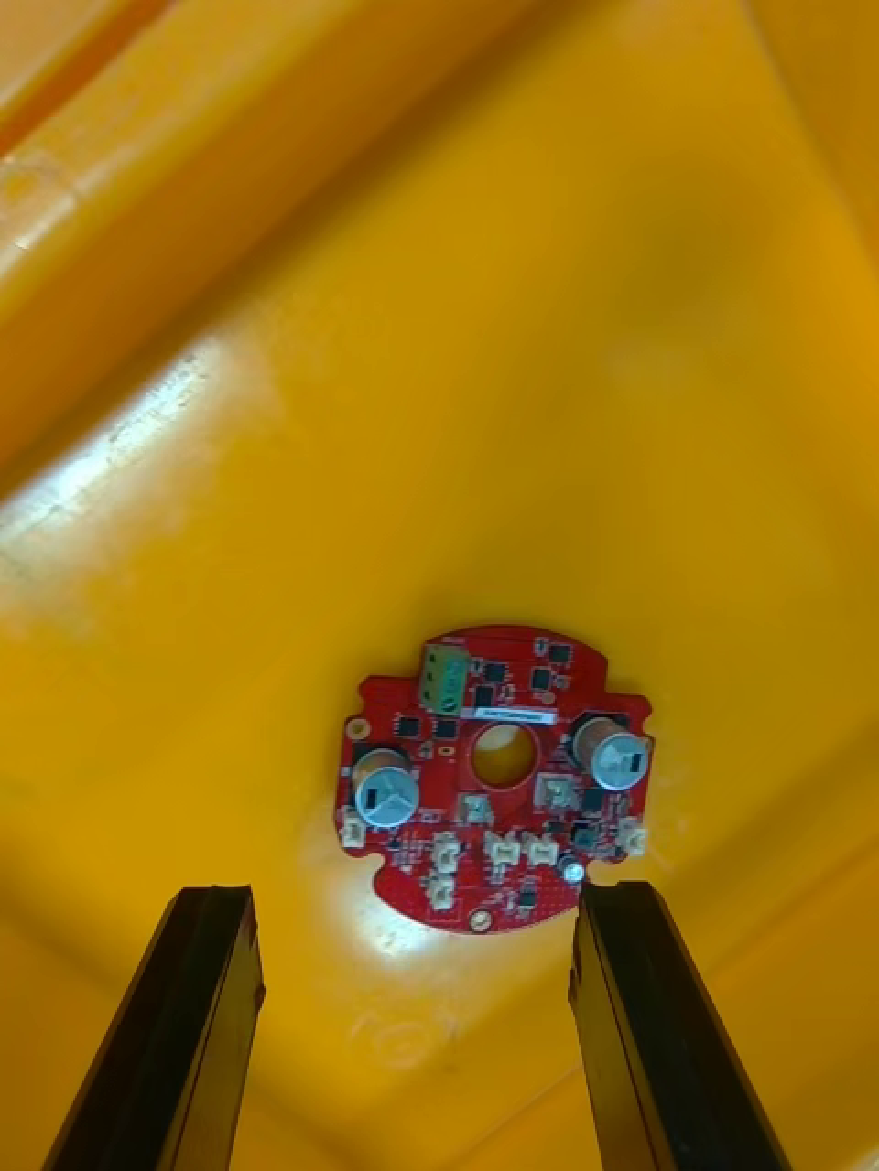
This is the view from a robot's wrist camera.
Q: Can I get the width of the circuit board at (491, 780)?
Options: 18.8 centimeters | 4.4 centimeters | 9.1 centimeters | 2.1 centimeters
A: 9.1 centimeters
